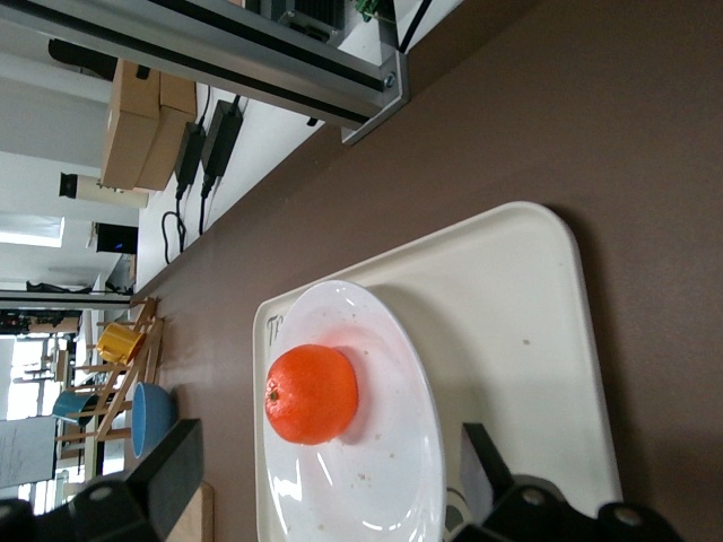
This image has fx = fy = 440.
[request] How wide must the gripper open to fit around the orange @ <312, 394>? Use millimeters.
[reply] 64 millimeters
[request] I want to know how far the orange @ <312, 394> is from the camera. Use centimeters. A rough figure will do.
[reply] 30 centimeters
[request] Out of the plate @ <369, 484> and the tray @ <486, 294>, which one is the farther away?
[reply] the plate
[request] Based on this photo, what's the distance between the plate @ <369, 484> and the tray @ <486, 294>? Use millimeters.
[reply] 174 millimeters
